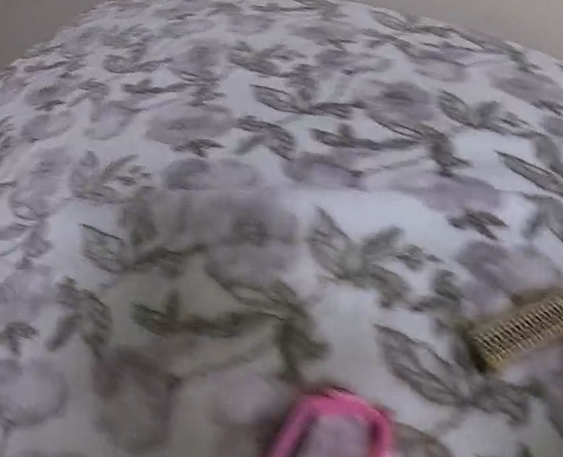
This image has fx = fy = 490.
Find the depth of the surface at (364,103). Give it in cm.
Approximately 39.0 cm.

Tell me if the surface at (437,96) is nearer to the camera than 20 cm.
No.

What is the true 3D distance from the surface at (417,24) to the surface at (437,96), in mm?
Approximately 156 mm.

